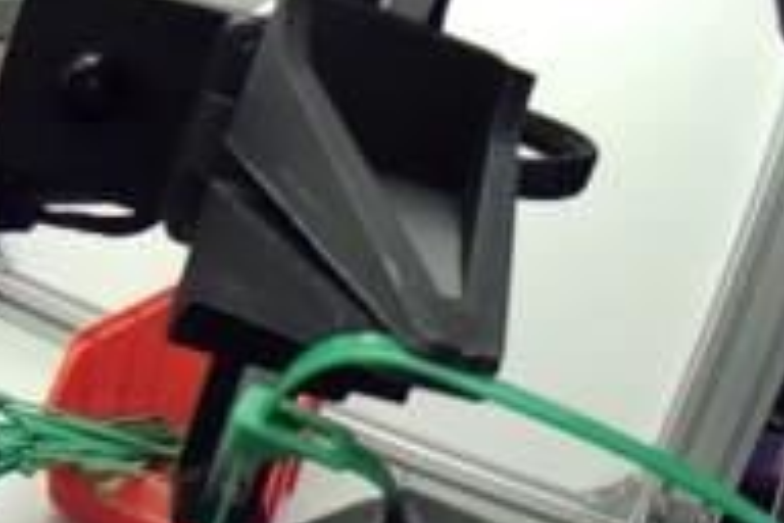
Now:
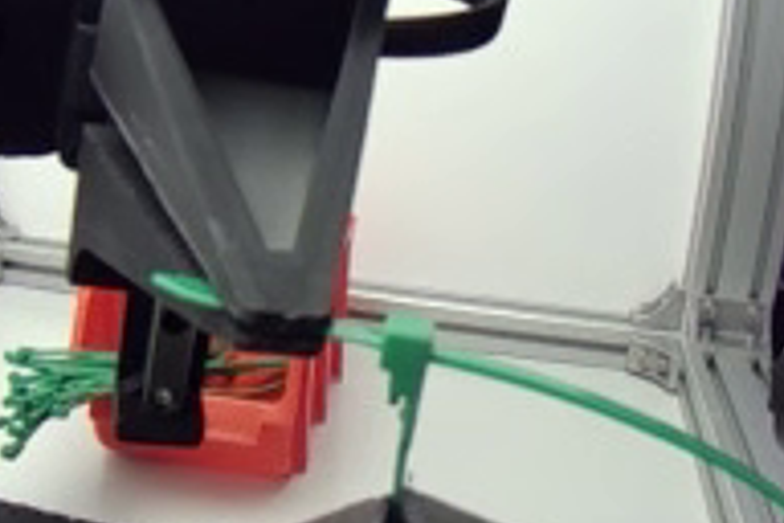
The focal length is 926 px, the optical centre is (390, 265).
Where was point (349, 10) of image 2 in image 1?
moved
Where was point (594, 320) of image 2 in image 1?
[548, 493]
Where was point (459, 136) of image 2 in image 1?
hidden
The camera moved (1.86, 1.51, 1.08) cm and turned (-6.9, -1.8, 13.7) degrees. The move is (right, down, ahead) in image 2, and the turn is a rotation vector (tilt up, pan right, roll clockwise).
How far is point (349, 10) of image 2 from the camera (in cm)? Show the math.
Match in image 1: it moved, so can't triangulate
Estimated depth ≈ 15.3 cm
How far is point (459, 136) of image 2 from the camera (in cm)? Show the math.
Match in image 1: hidden, so can't triangulate
Estimated depth ≈ 78.8 cm
